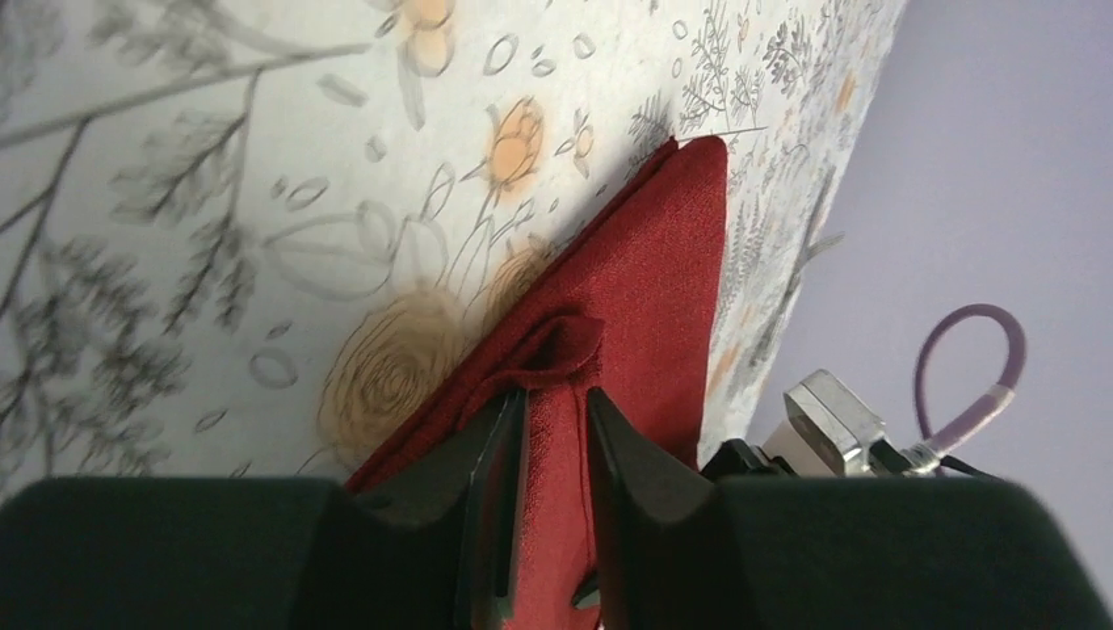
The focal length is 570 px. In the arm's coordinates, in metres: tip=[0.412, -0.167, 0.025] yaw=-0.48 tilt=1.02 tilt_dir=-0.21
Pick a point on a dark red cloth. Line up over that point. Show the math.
Dark red cloth: pixel (647, 232)
Where the gripper would land: (550, 392)
Offset right in the picture: about 0.052 m
Offset up in the picture: about 0.023 m
Picture right, in the arm's axes = (cos(yaw), sin(yaw)) = (cos(-0.48), sin(-0.48)) = (0.887, -0.462)
Picture up, in the arm's axes = (-sin(yaw), cos(yaw)) = (0.462, 0.887)
Move = offset right * picture right + offset up * picture up = 0.052 * (0.887, -0.462) + 0.023 * (0.462, 0.887) = (0.057, -0.004) m
Target = tip + move = (0.412, -0.167) + (0.057, -0.004) = (0.469, -0.171) m
Length of the move = sqrt(0.057^2 + (-0.004)^2) = 0.057 m
Lined up before moving (within 0.02 m)? 0.057 >= 0.02, so no
